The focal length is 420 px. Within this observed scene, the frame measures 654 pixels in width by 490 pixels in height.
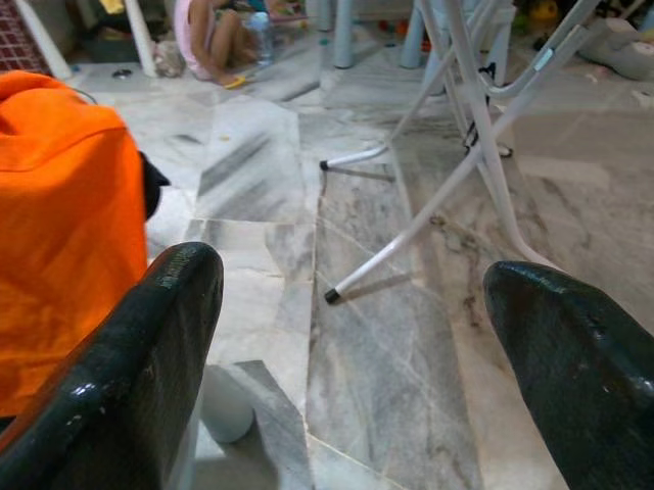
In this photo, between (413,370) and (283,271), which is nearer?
(413,370)

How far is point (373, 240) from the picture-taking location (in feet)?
3.593

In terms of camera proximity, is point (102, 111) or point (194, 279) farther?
point (102, 111)

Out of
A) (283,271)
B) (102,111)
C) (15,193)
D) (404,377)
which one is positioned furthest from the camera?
(283,271)

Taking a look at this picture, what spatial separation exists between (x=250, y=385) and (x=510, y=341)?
2.676 feet

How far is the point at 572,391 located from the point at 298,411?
0.796m

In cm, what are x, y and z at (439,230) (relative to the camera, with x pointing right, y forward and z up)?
(29.3, 111.6, 4.3)

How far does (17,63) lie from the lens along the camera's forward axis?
5.446 feet

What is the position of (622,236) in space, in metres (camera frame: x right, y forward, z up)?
(0.769, 1.083, 0.026)

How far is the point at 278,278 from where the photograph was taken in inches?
39.98

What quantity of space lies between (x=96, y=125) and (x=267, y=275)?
781mm

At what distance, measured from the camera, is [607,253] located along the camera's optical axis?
1042mm

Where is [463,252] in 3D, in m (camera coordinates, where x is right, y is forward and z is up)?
(0.339, 1.061, -0.017)

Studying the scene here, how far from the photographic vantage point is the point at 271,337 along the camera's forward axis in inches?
35.77

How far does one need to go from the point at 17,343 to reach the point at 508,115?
75.2cm

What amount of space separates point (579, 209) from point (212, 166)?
1.102m

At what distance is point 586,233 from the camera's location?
1.092 metres

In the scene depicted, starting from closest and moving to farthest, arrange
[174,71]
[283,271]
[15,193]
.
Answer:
[15,193] < [283,271] < [174,71]

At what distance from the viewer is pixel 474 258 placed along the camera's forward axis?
104.7cm

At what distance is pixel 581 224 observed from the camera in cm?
111.3

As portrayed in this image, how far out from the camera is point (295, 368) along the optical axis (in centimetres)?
86.1

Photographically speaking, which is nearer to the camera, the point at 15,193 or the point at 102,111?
the point at 15,193

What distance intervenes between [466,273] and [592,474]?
3.263ft
